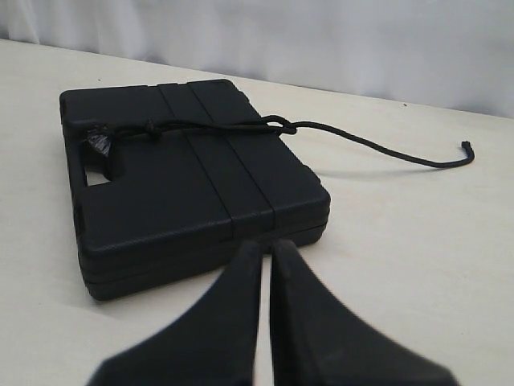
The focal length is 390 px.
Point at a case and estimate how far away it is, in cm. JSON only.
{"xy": [193, 192], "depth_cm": 33.8}
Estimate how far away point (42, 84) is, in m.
0.616
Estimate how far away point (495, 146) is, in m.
0.582
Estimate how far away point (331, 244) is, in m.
0.384
